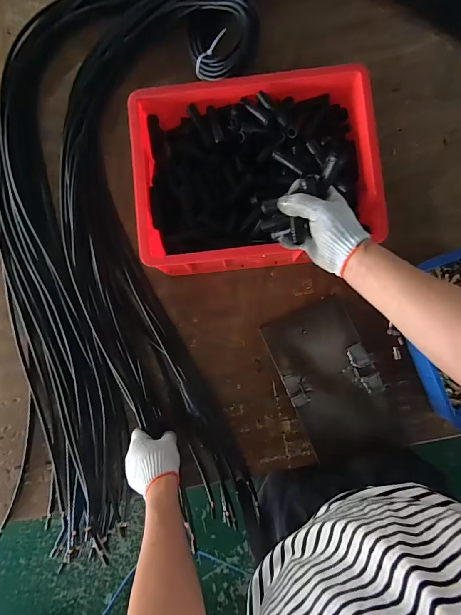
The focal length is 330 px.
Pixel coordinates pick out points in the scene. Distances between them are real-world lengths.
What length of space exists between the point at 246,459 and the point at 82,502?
32.4cm

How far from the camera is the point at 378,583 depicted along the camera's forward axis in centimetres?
28.0

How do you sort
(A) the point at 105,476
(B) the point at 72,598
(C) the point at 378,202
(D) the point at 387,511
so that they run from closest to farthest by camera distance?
(D) the point at 387,511 < (C) the point at 378,202 < (A) the point at 105,476 < (B) the point at 72,598

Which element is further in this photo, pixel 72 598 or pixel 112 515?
pixel 72 598

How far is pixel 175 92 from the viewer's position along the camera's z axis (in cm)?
57.6

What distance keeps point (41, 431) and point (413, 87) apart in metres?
1.036

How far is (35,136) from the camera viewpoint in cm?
69.5

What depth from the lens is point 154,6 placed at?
2.137 ft

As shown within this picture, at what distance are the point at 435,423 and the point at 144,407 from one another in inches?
22.52

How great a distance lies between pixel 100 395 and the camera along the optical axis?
0.660m

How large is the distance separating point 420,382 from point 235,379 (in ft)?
1.204

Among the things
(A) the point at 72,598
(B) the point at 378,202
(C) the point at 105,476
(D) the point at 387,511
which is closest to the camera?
(D) the point at 387,511

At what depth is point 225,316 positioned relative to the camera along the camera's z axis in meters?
0.683

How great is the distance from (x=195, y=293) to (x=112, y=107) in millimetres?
421

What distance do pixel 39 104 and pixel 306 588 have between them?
3.027 ft

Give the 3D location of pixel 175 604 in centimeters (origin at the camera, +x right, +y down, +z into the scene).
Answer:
(-6.1, 33.1, 37.1)

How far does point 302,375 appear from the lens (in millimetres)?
657

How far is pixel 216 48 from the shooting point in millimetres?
653

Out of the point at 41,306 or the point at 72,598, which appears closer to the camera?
the point at 41,306

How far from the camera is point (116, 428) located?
26.31 inches

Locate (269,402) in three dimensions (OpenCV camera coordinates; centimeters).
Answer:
(7.9, 19.2, 67.1)

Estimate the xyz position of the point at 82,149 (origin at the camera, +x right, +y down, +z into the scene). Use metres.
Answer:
(-0.301, -0.322, 0.678)

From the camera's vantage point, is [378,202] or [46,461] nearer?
[378,202]
